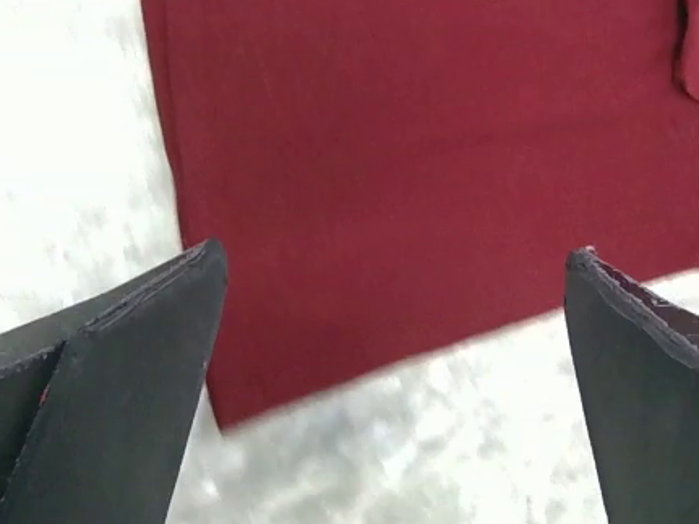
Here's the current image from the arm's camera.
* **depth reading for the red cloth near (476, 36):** 15 inches
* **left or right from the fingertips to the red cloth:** right
